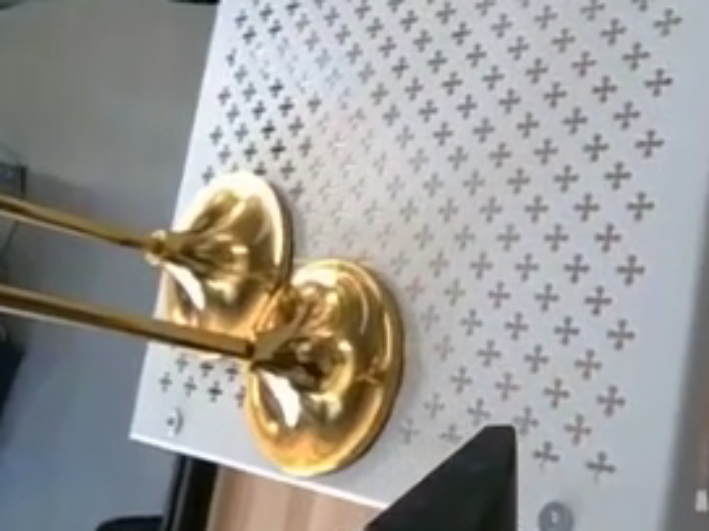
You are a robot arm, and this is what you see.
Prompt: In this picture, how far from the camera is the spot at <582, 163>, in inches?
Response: 8.7 in

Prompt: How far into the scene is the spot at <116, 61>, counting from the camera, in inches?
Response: 106.4 in

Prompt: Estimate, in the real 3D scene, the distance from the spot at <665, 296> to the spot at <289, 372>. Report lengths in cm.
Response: 12.2 cm

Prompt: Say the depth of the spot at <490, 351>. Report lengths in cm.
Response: 22.8 cm

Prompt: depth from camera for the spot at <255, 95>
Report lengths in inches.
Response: 13.5 in

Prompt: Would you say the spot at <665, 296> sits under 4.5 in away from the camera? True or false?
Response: false

